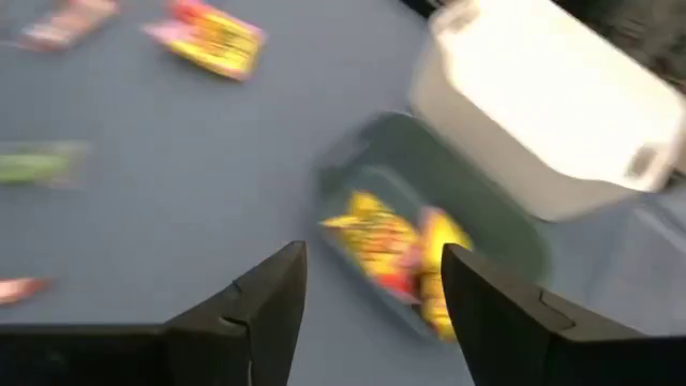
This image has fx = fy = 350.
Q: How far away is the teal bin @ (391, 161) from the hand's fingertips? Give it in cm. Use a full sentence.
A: Distance from the claw tips to the teal bin is estimated at 17.8 cm.
